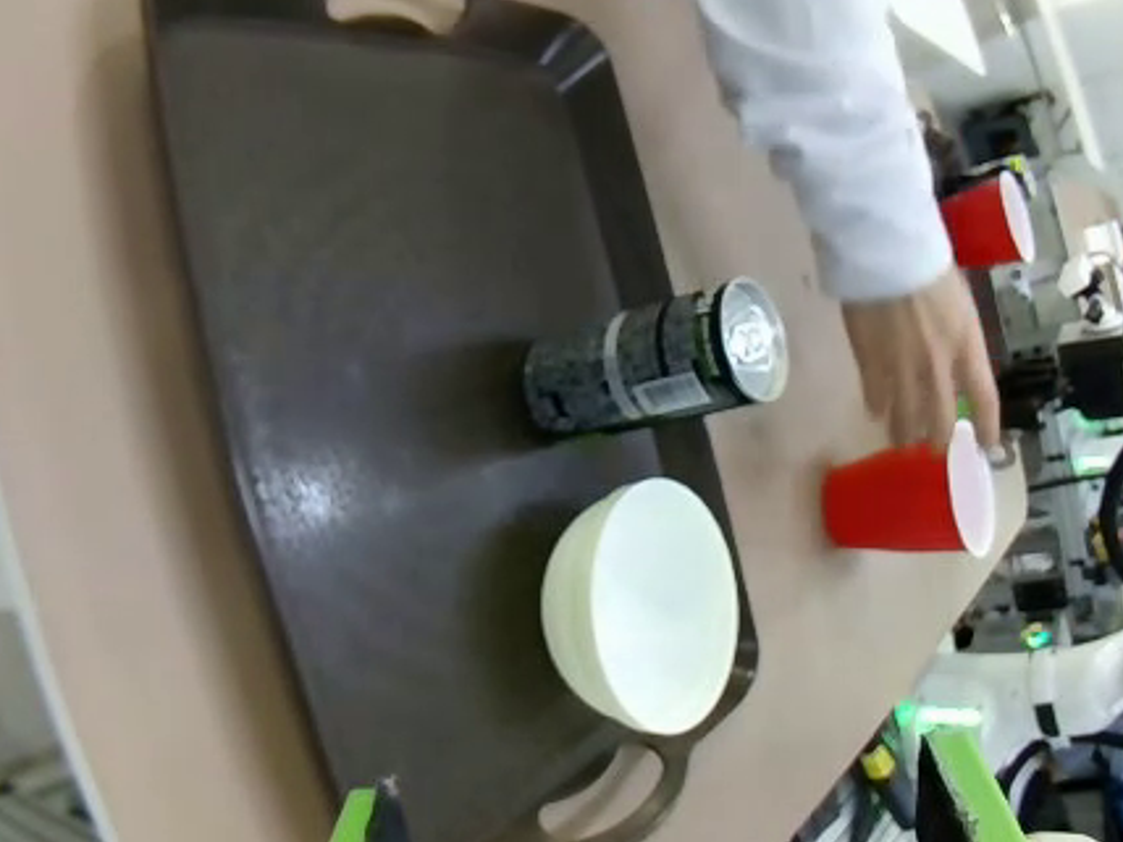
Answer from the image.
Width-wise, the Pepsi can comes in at 47mm.
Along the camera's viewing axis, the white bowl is 405mm out.
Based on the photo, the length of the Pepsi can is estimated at 120mm.
